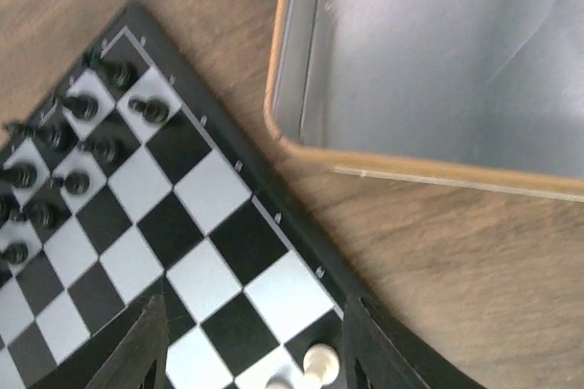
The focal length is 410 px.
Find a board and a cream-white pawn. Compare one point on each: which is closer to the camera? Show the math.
Board: pixel (190, 219), depth ≈ 21.4 cm
Cream-white pawn: pixel (320, 362), depth ≈ 17.7 cm
Depths: 17.7 < 21.4
Closer to the camera: cream-white pawn
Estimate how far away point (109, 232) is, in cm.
23.3
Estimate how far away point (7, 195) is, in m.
0.265
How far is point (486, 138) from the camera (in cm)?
17.7
